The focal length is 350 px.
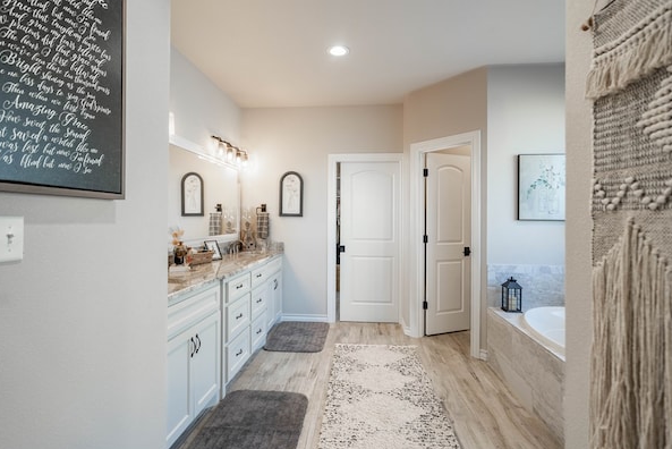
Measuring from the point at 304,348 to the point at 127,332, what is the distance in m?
2.32

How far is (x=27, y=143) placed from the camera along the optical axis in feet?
2.79

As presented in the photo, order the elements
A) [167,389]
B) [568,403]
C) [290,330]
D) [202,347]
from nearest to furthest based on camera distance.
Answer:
[568,403] < [167,389] < [202,347] < [290,330]

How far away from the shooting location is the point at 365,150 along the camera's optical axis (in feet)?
13.8

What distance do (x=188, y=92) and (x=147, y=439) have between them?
2654 millimetres

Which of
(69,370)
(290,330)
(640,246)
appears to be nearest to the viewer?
(640,246)

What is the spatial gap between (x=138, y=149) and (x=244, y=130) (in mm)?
3159

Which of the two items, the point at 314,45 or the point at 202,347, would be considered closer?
the point at 202,347

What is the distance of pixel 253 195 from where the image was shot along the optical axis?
4.31 m

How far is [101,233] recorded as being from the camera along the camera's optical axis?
1.13 metres

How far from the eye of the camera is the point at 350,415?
2.25m

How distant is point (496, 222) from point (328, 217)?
1.89m

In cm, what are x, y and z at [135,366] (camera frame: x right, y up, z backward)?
(-75, -53, -130)

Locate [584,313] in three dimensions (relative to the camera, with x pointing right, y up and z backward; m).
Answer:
(0.54, -0.19, -0.76)

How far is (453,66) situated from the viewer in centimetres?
313

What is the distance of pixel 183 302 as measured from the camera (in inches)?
75.4

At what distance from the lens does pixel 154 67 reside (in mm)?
1390

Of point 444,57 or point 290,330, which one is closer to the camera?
point 444,57

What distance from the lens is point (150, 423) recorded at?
140cm

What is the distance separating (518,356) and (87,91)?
9.46 feet

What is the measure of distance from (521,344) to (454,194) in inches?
74.0

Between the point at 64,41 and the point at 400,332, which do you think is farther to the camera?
the point at 400,332

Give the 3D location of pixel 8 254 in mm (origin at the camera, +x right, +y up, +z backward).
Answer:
(-787, -72, -828)
